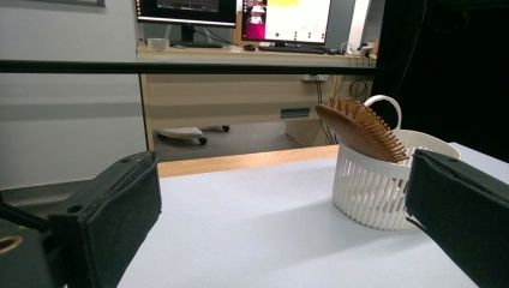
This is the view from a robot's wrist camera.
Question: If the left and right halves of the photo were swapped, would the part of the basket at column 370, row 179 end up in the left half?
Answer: yes

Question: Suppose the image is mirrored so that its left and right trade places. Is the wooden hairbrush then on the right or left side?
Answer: left

